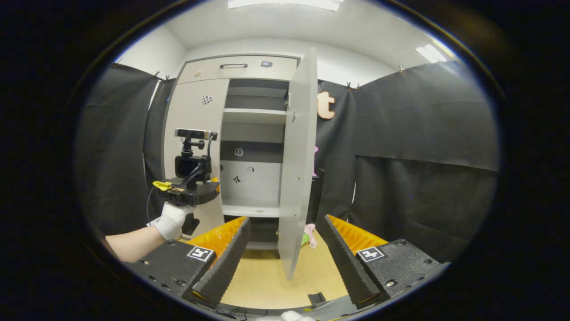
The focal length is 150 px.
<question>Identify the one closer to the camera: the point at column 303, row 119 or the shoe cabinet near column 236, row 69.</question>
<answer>Pretty sure it's the point at column 303, row 119.</answer>
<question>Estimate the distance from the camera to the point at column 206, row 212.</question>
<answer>Somewhere near 49.8 centimeters.</answer>
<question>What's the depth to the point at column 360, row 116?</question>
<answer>Maybe 111.6 centimeters.</answer>
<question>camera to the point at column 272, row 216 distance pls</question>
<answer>It's about 60.8 centimeters away.</answer>
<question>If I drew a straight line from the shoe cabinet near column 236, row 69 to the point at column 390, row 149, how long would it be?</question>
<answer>Approximately 107.9 centimeters.</answer>
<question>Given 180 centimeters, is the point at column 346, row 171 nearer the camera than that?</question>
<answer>yes</answer>
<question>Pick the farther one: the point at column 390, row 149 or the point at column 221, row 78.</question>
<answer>The point at column 390, row 149.</answer>
